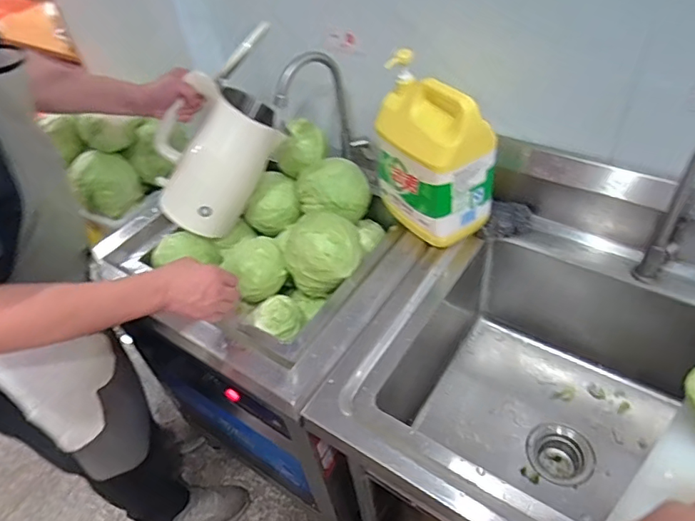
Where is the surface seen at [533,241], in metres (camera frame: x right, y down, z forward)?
(0.343, -0.035, 0.931)

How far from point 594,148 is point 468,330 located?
0.53 m

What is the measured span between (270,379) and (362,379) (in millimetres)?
139

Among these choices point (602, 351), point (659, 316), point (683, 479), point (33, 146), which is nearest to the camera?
point (683, 479)

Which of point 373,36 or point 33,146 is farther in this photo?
point 373,36

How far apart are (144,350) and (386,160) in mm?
691

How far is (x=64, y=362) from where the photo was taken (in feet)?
2.60

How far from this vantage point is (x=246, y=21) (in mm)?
1134

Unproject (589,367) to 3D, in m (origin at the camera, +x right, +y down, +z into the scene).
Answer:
(0.480, 0.211, 1.000)

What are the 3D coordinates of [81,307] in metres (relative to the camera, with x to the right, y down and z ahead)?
(-0.334, 0.059, 0.634)

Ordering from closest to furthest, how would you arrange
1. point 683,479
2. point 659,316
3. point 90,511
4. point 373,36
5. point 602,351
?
point 683,479 → point 659,316 → point 602,351 → point 373,36 → point 90,511

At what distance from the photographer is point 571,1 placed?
0.80 metres

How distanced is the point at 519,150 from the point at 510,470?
573mm

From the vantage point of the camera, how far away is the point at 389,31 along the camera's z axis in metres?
1.10

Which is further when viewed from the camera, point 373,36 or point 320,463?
point 373,36

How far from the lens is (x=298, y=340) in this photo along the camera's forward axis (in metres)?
0.91

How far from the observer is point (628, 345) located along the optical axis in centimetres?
95.0

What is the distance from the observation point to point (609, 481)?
2.810ft

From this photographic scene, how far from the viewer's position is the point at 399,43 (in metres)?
1.12

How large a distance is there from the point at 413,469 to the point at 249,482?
3.102 feet

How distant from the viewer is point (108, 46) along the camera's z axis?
141.7cm

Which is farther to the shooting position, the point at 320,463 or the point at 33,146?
the point at 320,463

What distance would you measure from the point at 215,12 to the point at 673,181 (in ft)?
3.22
